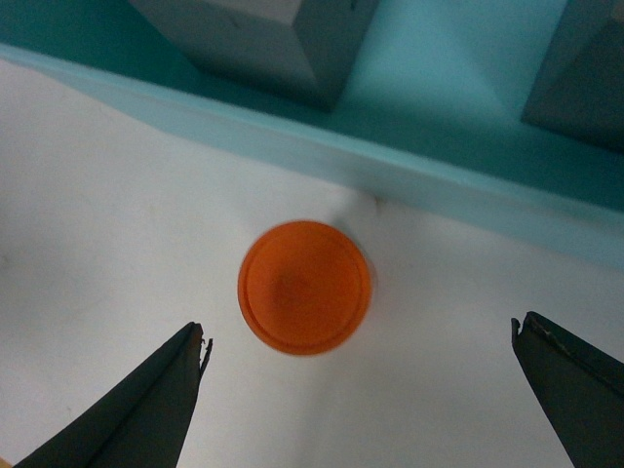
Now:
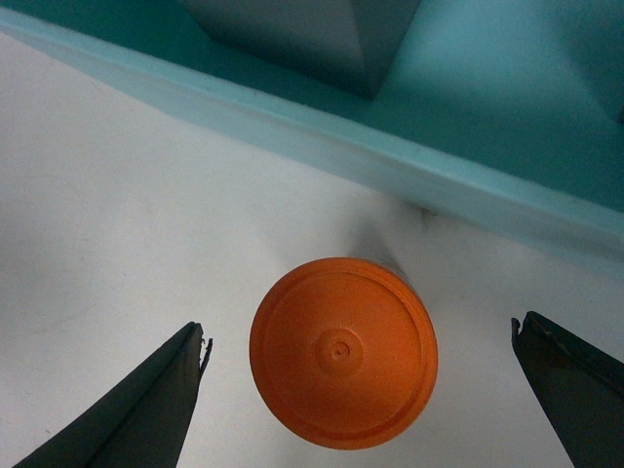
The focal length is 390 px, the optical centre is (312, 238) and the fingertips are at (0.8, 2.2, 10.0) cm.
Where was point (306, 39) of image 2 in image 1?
[274, 68]
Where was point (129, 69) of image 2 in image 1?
[131, 92]
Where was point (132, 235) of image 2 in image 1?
[137, 235]
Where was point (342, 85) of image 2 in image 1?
[306, 102]
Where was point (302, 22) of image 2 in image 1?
[269, 56]
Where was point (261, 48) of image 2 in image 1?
[240, 75]
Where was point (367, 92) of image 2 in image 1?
[325, 107]
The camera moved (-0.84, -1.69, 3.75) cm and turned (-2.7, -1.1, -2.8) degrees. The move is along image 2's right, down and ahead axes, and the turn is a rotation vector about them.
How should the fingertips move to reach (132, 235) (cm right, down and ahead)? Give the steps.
Same point in image 1: (137, 235)
Lens distortion: small
With the camera's turn undone = (137, 235) rotated by (2.7, 1.1, 2.8) degrees = (146, 208)
Shift in y = 208 - 235 = -27 px
Pixels from centre = 208 - 238 = -30 px
Depth = (focal length * move down - pixels from centre * move ahead) / shift = (390 * (-1.69) - (-30) * 3.75) / (-27) = (-659.1 - (-112.5)) / (-27) = -546.6 / (-27) = 20.2 cm
Right of the camera = (x - centre x) * depth / focal length = (132 - 312) * 20.2 / 390 = -9.3 cm
Down from the camera = (y - centre y) * depth / focal length = (235 - 238) * 20.2 / 390 = -0.2 cm
From the fingertips = (right, down, depth) - fingertips = (-9.3, -0.2, 20.2) - (0.8, 2.2, 10.0) = (-10.1, -2.4, 10.2) cm
Between the fingers? no
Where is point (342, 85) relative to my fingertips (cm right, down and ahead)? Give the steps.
Same point in image 1: (306, 102)
Lens distortion: small
With the camera's turn undone = (306, 102) rotated by (2.7, 1.1, 2.8) degrees = (321, 81)
Shift in x = 321 - 342 = -21 px
Pixels from centre = 321 - 312 = 9 px
Depth = (focal length * move right - pixels from centre * move ahead) / shift = (390 * (-0.84) - 9 * 3.75) / (-21) = (-327.6 - 33.75) / (-21) = -361.35 / (-21) = 17.2 cm
Right of the camera = (x - centre x) * depth / focal length = (342 - 312) * 17.2 / 390 = 1.3 cm
Down from the camera = (y - centre y) * depth / focal length = (85 - 238) * 17.2 / 390 = -6.7 cm
From the fingertips = (right, down, depth) - fingertips = (1.3, -6.7, 17.2) - (0.8, 2.2, 10.0) = (0.5, -8.9, 7.2) cm
Between the fingers? no
